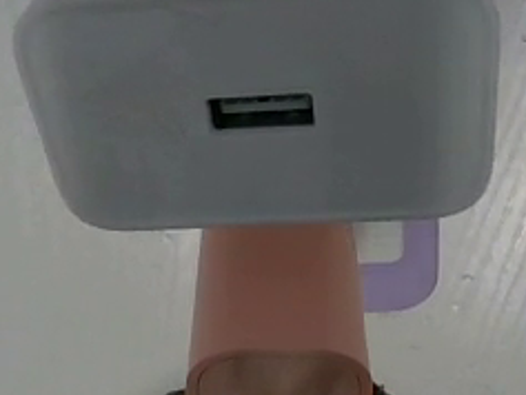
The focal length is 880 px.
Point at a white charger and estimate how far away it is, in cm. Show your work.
Position in the image: (260, 32)
Edges: (14, 40), (497, 22)
Size in pixels = sqrt((497 - 14)^2 + (40 - 22)^2) = 483 px
Real size ≈ 5.3 cm
Distance from the camera = focal length * real size / size in pixels = 880 * 5.3 / 483 = 9.7 cm
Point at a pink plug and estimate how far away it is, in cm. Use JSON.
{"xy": [278, 380], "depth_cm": 13.3}
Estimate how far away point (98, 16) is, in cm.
9.4
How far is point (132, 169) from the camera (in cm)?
10.7
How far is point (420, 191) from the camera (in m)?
0.106
